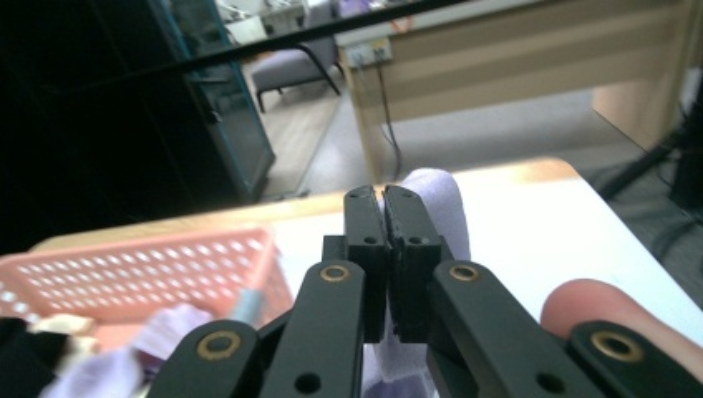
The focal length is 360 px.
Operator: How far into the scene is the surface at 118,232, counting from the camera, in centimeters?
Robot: around 54.4 cm
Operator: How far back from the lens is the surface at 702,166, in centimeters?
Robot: around 104.3 cm
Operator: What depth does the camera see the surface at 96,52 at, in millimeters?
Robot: around 1196 mm
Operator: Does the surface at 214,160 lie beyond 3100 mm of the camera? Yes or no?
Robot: no
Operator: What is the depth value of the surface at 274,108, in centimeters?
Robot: around 331.9 cm
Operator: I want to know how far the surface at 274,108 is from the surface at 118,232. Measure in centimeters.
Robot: around 293.3 cm
